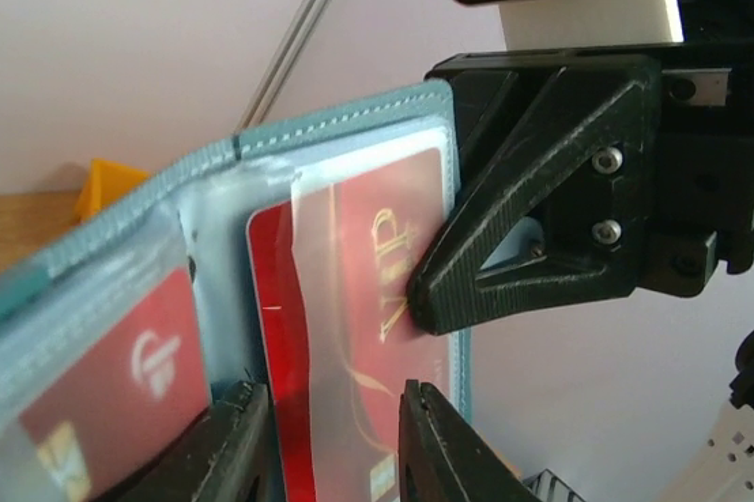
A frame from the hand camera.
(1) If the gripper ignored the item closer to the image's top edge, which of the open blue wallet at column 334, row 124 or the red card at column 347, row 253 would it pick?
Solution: The red card.
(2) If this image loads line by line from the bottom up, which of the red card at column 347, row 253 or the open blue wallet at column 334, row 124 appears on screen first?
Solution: The red card.
